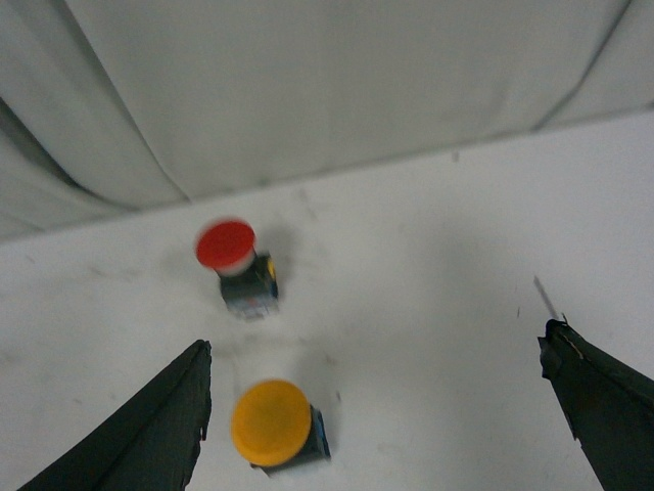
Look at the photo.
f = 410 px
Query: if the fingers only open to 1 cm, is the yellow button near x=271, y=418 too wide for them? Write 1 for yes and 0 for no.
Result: 1
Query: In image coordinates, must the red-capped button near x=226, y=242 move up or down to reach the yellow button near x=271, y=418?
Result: down
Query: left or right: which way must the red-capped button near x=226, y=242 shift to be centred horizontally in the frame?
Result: right
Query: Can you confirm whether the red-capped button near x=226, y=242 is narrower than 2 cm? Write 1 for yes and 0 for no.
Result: 0
